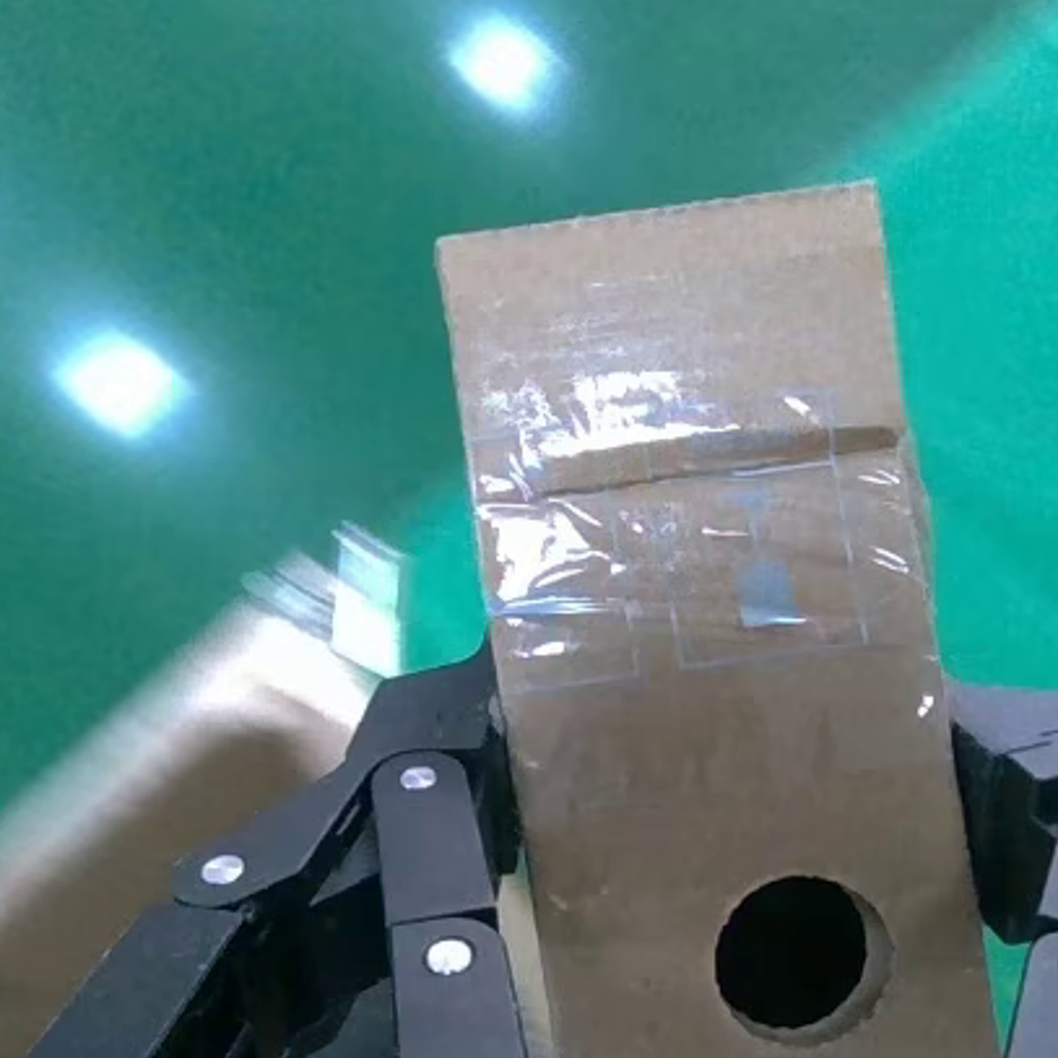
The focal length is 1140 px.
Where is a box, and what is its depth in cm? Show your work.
Location: (695, 487)
Endpoints: (508, 716), (936, 658)
Apparent span = √((936 − 508)² + (716 − 658)²) = 432 px
Physical span ≈ 4.8 cm
Distance from the camera = focal length × physical span / apparent span = 1140 × 4.8 / 432 = 12.7 cm
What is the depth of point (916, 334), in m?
0.575
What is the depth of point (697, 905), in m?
0.127
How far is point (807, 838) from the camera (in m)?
0.126
